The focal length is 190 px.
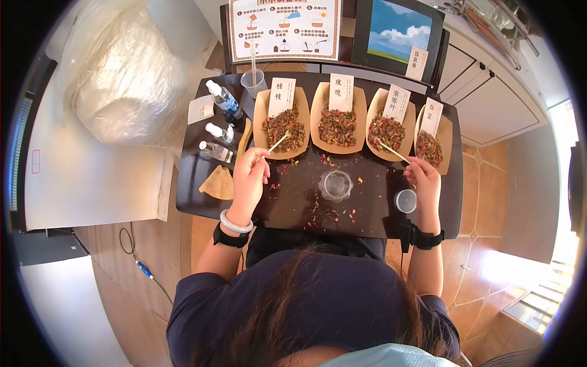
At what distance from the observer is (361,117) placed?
38.5 centimetres

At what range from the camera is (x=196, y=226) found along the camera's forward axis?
1.101m

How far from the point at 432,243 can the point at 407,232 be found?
0.204ft

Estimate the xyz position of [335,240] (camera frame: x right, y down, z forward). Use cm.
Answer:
(8.5, 11.5, 40.3)

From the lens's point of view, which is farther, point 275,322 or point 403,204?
point 403,204

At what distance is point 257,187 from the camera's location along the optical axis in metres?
0.317

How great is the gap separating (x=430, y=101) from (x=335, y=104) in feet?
0.825

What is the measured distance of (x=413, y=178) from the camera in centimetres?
34.3

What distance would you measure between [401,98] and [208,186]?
20.30 inches

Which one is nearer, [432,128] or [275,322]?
[275,322]

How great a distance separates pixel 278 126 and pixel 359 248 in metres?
0.336

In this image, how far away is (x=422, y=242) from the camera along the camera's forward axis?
0.303 meters

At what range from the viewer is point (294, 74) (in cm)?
39.1

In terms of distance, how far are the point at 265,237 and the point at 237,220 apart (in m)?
0.147

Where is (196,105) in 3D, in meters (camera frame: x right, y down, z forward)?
(-0.282, -0.235, 0.435)

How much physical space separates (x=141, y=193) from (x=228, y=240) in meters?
1.342

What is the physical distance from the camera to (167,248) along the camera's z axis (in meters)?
1.109

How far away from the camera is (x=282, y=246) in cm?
41.8

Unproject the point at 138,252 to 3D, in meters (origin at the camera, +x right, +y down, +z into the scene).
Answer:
(-1.392, 0.555, 1.131)

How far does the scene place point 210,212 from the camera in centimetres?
44.1
